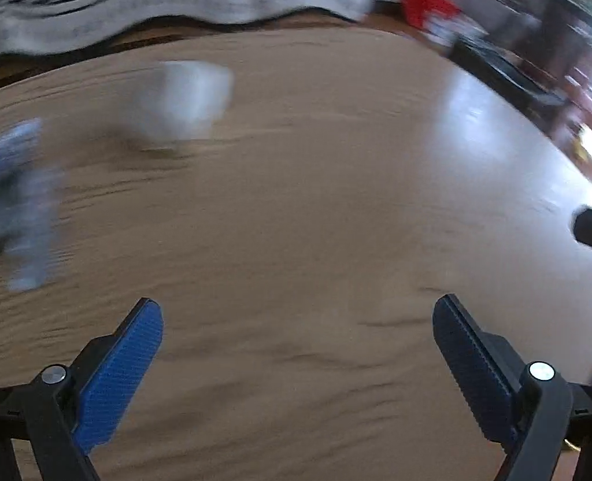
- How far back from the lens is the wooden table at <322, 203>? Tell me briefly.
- That's 0.255m.
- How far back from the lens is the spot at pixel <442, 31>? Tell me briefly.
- That's 1.785m.
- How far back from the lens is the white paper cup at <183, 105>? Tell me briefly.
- That's 0.228m.
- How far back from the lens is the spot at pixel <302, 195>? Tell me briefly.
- That's 0.256m.
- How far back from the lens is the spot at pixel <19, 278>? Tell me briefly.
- That's 0.179m.
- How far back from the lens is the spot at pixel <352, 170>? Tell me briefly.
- That's 0.280m.
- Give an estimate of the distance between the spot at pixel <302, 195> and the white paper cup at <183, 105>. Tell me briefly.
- The distance is about 0.108m.
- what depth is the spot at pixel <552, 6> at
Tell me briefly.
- 0.989m, roughly.
